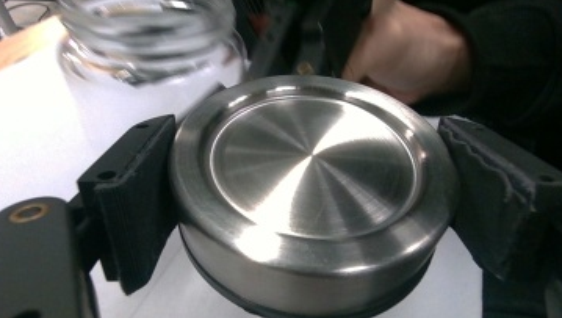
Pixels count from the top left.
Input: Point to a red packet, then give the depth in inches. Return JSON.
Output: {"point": null, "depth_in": null}
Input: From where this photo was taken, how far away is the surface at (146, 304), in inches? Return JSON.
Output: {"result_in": 8.3}
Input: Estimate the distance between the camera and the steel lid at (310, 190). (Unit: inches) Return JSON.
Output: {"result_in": 3.4}
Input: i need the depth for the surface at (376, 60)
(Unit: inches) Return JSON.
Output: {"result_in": 7.2}
